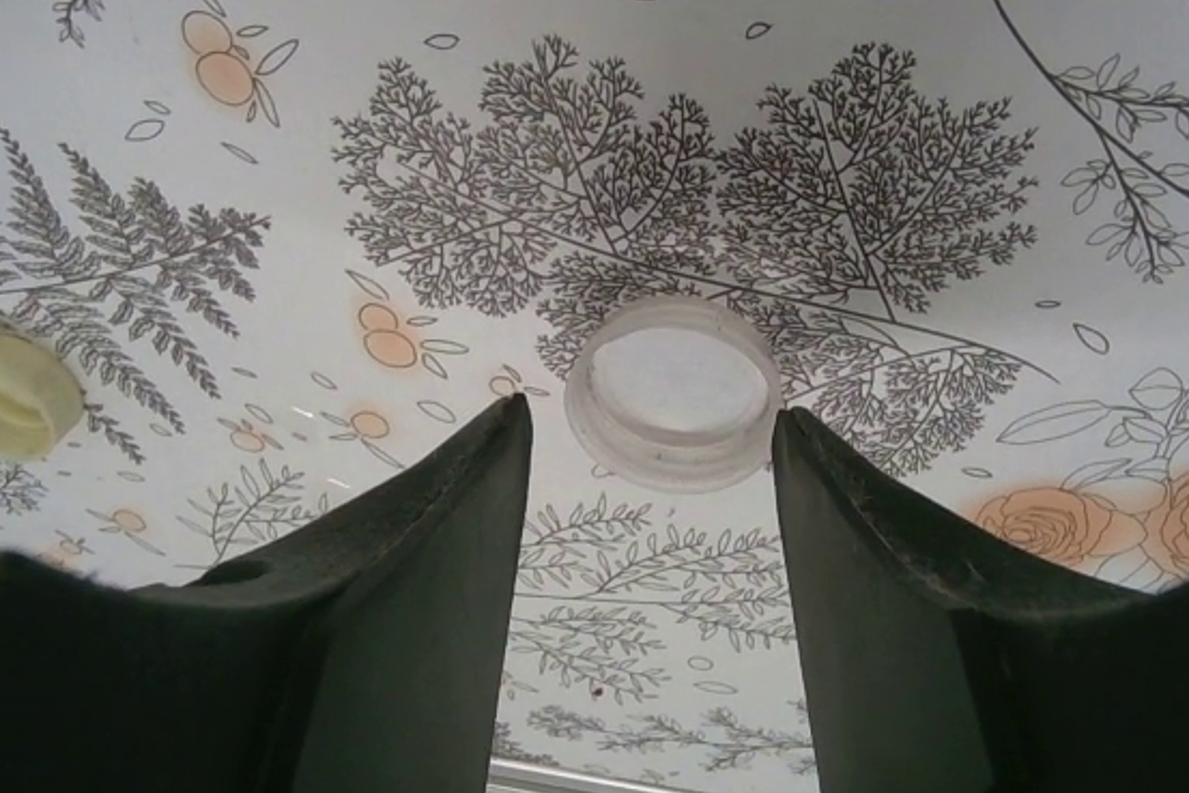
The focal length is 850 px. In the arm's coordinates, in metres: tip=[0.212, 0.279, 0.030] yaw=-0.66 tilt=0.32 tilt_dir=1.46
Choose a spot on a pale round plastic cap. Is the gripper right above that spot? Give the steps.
Pale round plastic cap: pixel (674, 383)
Going straight down, the gripper lands at: (667, 357)
Error right in the image ≈ 0.001 m
Error up in the image ≈ -0.006 m
Image right, in the arm's axes = (cos(yaw), sin(yaw)) = (cos(-0.66), sin(-0.66)) = (0.790, -0.613)
Image up, in the arm's axes = (-sin(yaw), cos(yaw)) = (0.613, 0.790)
Move = error right × image right + error up × image up = 0.001 × (0.790, -0.613) + (-0.006) × (0.613, 0.790) = (-0.003, -0.005) m
Target = tip + move = (0.212, 0.279) + (-0.003, -0.005) = (0.209, 0.274) m
Length of the move = √((-0.003)² + (-0.005)²) = 0.006 m
Lined up (within 0.02 m)? 0.006 < 0.02, so yes
